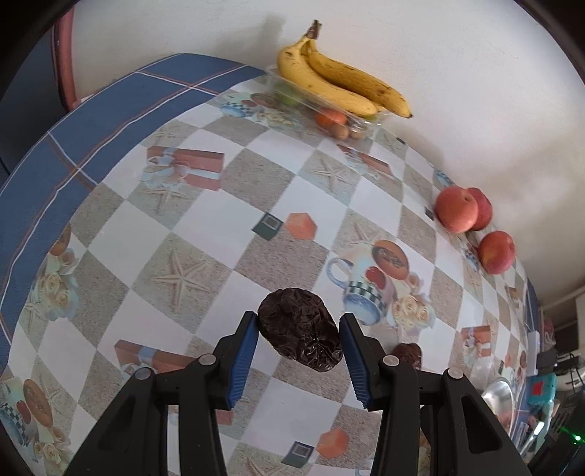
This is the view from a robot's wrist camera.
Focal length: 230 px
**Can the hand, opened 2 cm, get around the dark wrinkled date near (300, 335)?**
No.

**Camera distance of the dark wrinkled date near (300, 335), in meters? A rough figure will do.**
0.10 m, roughly.

